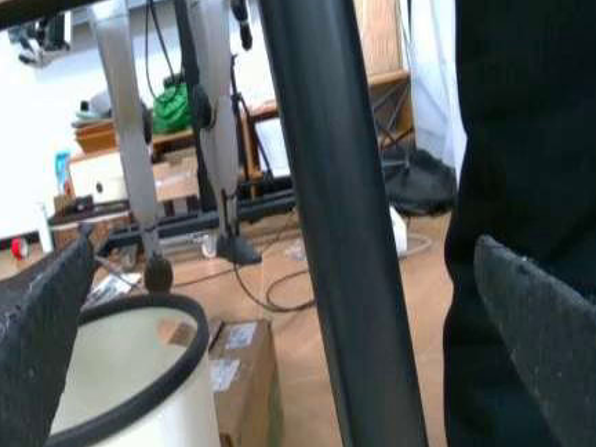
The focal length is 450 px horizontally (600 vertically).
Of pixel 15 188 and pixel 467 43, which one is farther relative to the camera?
pixel 15 188

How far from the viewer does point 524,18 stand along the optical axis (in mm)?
402

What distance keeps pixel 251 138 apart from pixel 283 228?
0.43 metres

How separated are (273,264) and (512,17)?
4.711ft

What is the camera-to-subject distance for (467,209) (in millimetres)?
478

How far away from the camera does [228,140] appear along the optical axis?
1.24m

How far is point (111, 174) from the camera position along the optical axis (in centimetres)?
234.1

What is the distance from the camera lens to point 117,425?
29.8 cm

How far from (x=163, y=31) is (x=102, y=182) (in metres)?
0.81

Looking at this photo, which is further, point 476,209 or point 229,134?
point 229,134

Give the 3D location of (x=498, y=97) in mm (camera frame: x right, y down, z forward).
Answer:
(174, -84, 425)

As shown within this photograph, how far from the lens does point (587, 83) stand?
0.39 meters

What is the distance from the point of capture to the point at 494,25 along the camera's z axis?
41.8 cm

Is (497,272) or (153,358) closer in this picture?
(497,272)

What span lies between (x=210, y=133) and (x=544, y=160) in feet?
3.08

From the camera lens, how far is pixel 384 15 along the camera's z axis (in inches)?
92.38

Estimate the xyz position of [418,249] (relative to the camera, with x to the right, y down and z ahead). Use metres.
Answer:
(0.423, 0.069, 1.686)
